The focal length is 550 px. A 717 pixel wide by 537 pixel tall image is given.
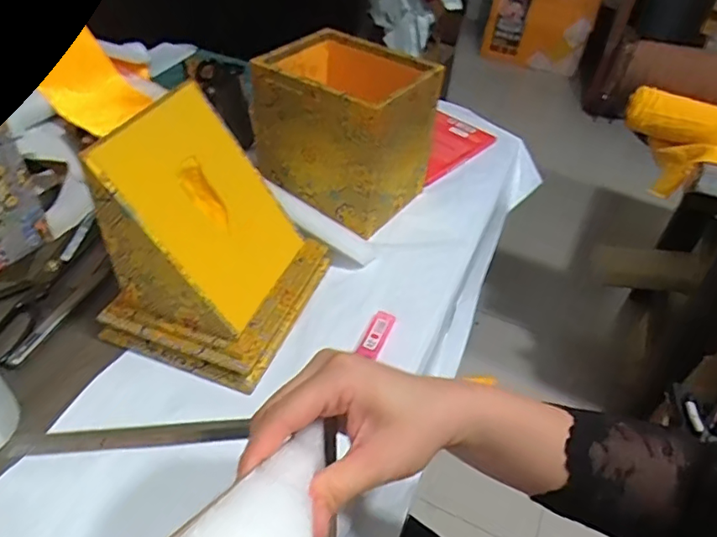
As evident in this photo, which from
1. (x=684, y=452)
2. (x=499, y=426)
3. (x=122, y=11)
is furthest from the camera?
(x=122, y=11)

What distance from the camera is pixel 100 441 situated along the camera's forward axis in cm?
47.2

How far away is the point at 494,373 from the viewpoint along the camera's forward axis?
4.576ft

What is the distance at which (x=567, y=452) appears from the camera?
0.359 meters

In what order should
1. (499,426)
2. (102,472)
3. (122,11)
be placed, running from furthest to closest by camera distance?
1. (122,11)
2. (102,472)
3. (499,426)

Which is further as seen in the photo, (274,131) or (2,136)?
(274,131)

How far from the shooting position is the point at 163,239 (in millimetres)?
505

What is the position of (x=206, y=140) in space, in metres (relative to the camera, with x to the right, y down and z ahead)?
(-0.143, -0.121, 0.520)

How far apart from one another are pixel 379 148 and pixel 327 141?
6.3 centimetres

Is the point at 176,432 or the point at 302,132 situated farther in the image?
the point at 302,132

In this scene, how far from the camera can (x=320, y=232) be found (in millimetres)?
636

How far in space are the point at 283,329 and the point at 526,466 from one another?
0.944ft

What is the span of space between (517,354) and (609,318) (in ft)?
0.870

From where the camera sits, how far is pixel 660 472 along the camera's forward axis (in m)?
0.365

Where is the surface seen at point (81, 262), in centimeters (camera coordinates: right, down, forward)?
(-30.8, -0.7, 61.4)

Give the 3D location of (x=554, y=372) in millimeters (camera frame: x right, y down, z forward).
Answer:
(539, 285, 1518)

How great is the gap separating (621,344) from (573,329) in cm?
13.1

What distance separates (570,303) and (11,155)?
135.1 centimetres

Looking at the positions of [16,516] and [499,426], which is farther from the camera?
[16,516]

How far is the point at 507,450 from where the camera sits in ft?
1.131

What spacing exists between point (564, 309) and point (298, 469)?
54.64 inches

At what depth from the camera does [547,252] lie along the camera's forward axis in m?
1.661

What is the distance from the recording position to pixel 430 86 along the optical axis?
64.1 centimetres
